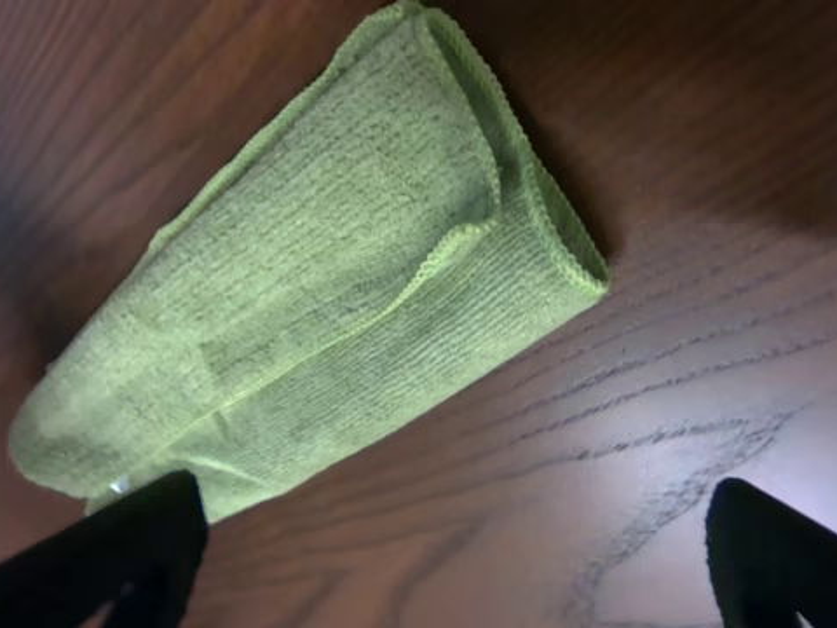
Depth aside, aligning with the cloth @ x=375, y=255 needs a move of 2 cm to the left and 2 cm up.
The along-axis distance from the fingertips to the cloth @ x=375, y=255 works out to 9 cm.
